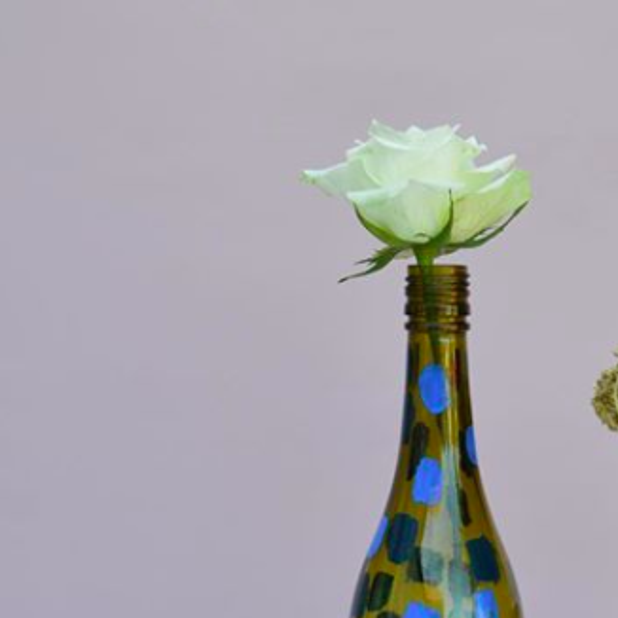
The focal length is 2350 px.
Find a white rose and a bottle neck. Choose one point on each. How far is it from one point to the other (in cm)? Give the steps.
White rose: at (425, 186), depth ≈ 98.2 cm
Bottle neck: at (436, 385), depth ≈ 103.1 cm
Gap across the image ≈ 7.9 cm
Depth gap = 103.1 - 98.2 = 4.9 cm
Distance = sqrt(gap across the image^2 + depth gap^2) = sqrt(7.9^2 + 4.9^2) = 9.3 cm
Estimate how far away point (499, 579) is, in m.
1.044
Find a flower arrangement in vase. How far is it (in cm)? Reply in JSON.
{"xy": [436, 579], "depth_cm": 102.9}
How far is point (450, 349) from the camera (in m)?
1.028
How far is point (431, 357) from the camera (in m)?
1.028
